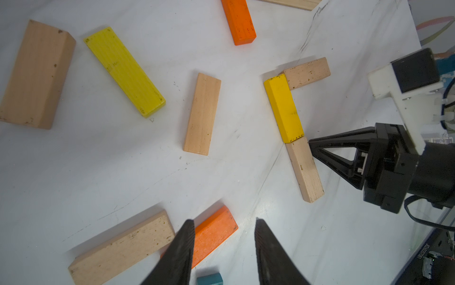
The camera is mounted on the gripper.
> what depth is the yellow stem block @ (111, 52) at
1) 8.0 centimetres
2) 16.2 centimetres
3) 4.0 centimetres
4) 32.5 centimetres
2) 16.2 centimetres
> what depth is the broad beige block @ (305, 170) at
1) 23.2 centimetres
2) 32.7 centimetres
1) 23.2 centimetres
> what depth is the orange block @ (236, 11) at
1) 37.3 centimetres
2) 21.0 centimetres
2) 21.0 centimetres
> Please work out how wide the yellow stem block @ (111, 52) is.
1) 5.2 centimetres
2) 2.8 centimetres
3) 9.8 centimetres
2) 2.8 centimetres
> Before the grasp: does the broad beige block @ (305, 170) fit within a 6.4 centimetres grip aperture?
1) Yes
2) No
1) Yes
